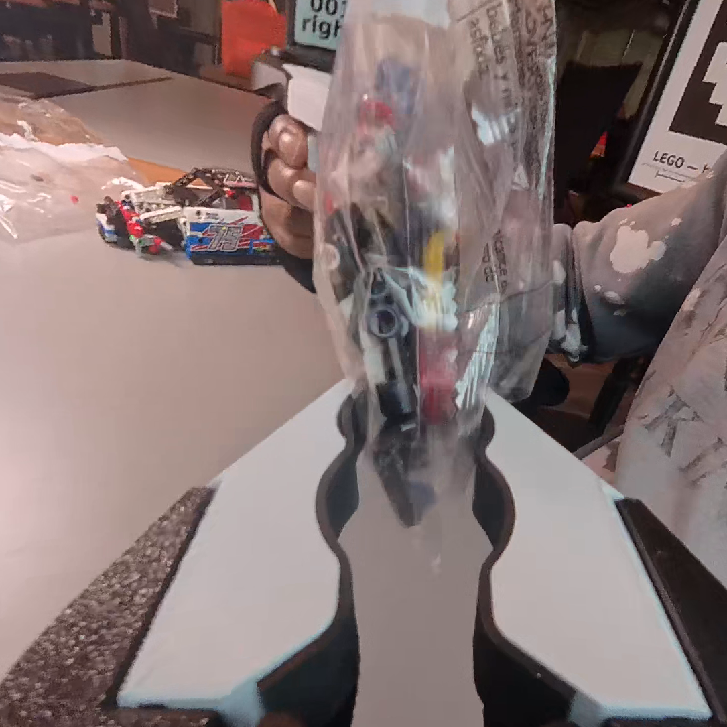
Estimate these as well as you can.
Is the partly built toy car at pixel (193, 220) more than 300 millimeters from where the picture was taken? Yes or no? Yes
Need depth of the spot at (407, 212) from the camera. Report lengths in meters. Approx. 0.106 meters
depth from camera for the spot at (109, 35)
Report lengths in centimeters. Approx. 465.2 centimeters
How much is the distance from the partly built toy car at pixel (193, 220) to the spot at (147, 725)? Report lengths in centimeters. Approx. 55.7 centimeters
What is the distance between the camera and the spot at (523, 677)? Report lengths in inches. Approx. 2.4 inches
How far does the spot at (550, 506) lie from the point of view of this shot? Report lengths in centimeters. Approx. 8.6 centimeters
